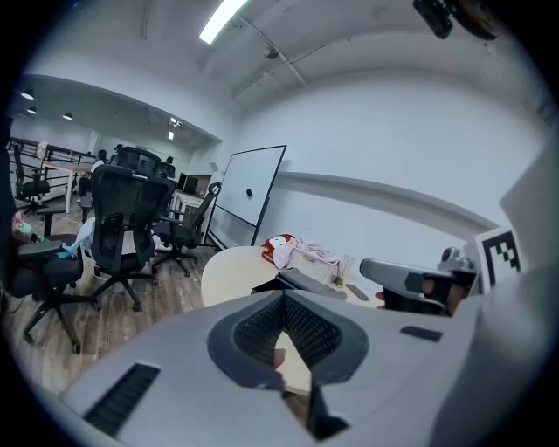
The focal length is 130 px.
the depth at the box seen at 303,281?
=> Maybe 0.45 metres.
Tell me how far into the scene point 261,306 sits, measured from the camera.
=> About 0.08 metres from the camera.
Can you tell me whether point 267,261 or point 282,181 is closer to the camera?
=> Point 267,261 sits closer.
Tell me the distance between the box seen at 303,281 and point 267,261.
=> About 0.33 metres apart.
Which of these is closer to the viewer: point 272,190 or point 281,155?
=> That's point 281,155.
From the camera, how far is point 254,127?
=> Looks like 2.03 metres.
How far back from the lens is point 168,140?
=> I'd say 3.03 metres.
